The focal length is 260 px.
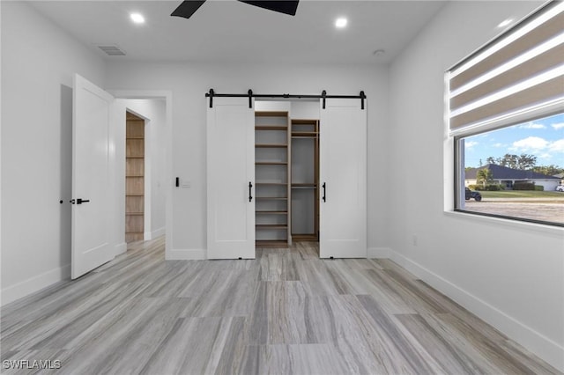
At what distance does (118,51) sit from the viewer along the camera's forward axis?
3.42 m

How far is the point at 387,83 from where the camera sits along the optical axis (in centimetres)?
381

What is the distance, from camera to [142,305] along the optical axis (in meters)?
2.27

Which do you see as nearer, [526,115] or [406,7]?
[526,115]

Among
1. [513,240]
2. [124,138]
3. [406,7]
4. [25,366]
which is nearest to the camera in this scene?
[25,366]

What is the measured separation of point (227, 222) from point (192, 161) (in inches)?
40.2

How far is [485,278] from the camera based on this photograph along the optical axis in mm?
2020

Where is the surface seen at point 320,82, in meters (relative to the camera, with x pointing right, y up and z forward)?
(0.57, 1.56, 3.79)

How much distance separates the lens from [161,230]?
5.45m

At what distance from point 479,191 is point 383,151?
5.44 ft

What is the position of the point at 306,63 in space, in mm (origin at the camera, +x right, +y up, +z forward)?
(353, 1805, 3742)

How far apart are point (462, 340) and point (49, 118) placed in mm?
4253

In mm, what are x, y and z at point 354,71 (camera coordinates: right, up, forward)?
(1073, 1710, 3787)

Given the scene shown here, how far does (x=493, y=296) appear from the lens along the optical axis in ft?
6.35

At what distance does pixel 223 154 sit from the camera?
12.1 feet

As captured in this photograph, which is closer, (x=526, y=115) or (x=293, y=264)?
(x=526, y=115)

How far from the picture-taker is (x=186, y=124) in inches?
147

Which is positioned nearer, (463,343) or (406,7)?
(463,343)

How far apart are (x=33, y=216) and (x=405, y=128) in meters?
4.29

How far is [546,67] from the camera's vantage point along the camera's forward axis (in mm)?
1595

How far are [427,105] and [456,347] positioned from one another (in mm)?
2311

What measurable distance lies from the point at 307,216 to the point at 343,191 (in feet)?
4.99

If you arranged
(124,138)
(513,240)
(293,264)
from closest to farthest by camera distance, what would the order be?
(513,240) < (293,264) < (124,138)
